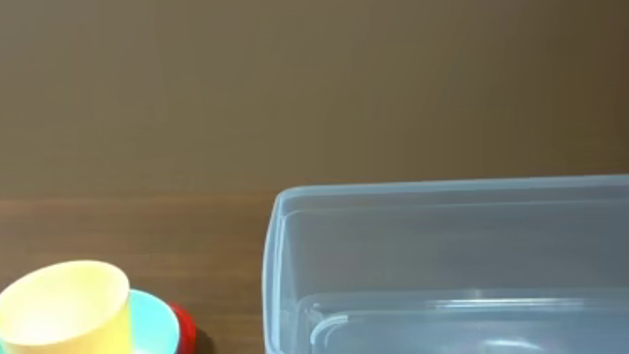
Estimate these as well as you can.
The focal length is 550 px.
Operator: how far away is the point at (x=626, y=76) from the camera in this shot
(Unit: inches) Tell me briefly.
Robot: Somewhere near 23.3 inches.
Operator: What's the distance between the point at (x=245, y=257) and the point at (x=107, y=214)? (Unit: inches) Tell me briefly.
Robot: Around 7.6 inches, point to point.
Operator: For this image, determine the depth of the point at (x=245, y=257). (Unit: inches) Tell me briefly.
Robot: Looks like 19.9 inches.
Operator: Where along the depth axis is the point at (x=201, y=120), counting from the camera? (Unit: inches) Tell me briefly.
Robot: Maybe 24.0 inches.
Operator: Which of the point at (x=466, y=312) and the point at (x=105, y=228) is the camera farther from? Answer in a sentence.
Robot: I think the point at (x=105, y=228).
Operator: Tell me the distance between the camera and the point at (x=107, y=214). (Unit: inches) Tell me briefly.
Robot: Depth: 23.4 inches.
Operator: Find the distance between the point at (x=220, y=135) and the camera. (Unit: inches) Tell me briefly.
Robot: Roughly 24.3 inches.
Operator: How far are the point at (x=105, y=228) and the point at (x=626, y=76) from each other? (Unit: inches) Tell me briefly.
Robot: Approximately 22.0 inches.
